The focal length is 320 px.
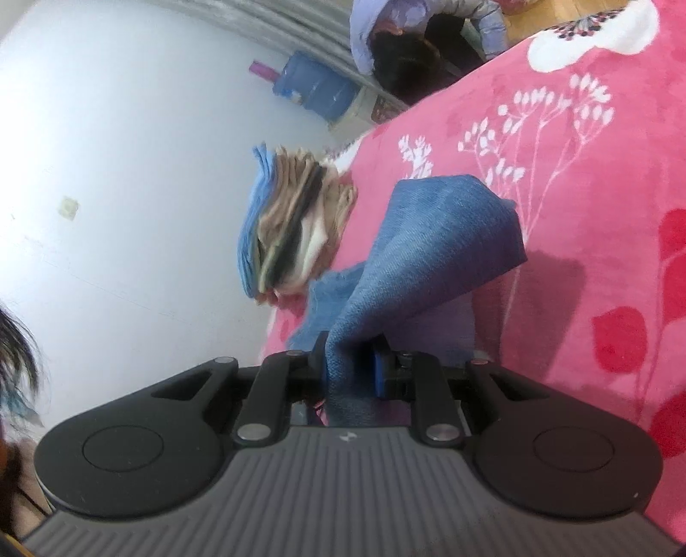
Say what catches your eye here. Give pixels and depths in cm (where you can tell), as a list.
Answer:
- lilac hooded jacket (412, 12): 71.1 cm
- blue water jug (317, 92)

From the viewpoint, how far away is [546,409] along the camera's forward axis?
6.0 centimetres

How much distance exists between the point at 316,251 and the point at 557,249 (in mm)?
387

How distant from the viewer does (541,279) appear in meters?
0.222

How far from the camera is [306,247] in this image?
21.02 inches

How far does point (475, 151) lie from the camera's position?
0.332 metres

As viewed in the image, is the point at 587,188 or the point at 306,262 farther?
the point at 306,262

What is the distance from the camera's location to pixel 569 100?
0.225 meters

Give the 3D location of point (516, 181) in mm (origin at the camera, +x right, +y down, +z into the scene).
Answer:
(161, -88, 270)

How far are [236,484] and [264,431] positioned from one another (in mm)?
16

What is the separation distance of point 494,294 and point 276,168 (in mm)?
426

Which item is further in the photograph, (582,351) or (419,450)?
(582,351)

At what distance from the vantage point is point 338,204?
0.578 metres

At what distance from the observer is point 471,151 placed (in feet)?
1.108

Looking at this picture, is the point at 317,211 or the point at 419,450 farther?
the point at 317,211

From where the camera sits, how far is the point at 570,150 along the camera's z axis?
221 millimetres

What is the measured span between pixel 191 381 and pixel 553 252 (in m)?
0.255

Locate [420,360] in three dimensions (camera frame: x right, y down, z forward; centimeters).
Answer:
(2.1, 2.6, 9.2)
